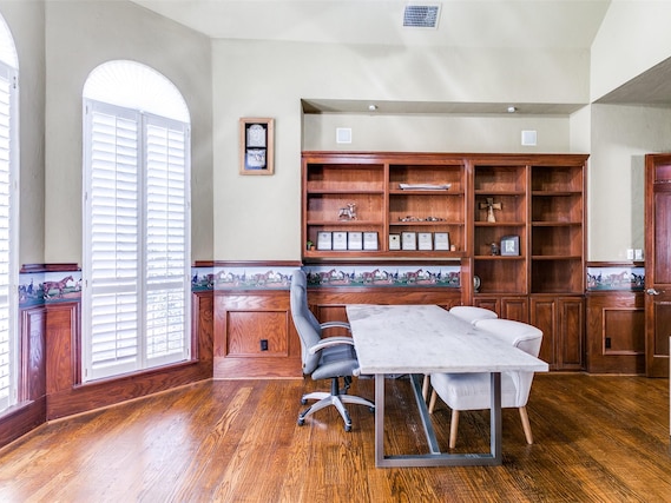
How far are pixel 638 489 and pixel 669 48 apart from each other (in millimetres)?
3233

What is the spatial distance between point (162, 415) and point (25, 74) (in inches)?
105

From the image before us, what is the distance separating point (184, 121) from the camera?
12.8 feet

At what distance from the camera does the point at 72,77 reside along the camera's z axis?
10.7ft

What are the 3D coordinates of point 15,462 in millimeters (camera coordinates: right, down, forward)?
(-1949, 1289, 2584)

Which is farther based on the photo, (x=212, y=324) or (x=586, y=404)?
(x=212, y=324)

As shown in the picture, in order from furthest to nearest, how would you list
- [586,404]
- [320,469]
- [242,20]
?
1. [242,20]
2. [586,404]
3. [320,469]

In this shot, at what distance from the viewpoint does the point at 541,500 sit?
207 cm

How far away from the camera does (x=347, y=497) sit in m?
2.12

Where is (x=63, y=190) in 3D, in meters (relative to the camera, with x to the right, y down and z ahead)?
(-2.08, -0.47, 3.23)

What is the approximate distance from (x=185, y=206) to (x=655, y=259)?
4.54m

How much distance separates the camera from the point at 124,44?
139 inches

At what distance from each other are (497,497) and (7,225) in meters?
3.44

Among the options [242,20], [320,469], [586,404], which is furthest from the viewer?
[242,20]

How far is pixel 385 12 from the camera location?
3.83 metres

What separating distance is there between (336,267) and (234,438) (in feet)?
6.80

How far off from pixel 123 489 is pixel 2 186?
6.83 feet

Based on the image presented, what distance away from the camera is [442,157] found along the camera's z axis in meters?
4.17

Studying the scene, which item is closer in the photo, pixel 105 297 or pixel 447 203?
pixel 105 297

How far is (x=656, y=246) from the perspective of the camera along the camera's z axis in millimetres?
3863

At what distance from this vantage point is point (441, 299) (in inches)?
171

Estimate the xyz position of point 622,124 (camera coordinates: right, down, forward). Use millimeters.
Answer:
(2931, -1302, 4074)

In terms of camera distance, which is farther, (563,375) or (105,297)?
(563,375)
